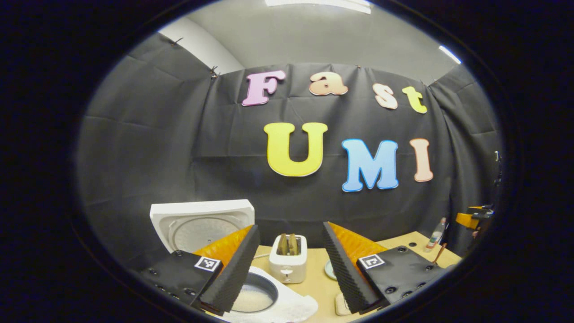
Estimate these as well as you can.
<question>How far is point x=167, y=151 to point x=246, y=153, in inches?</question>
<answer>20.1 in</answer>
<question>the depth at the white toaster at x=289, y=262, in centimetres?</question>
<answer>37.1 cm</answer>
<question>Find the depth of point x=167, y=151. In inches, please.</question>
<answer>24.3 in</answer>
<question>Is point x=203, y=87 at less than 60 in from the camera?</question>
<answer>Yes</answer>
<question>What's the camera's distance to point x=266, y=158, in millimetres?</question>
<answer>777 mm</answer>
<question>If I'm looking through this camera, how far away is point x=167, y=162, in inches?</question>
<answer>24.3 in</answer>
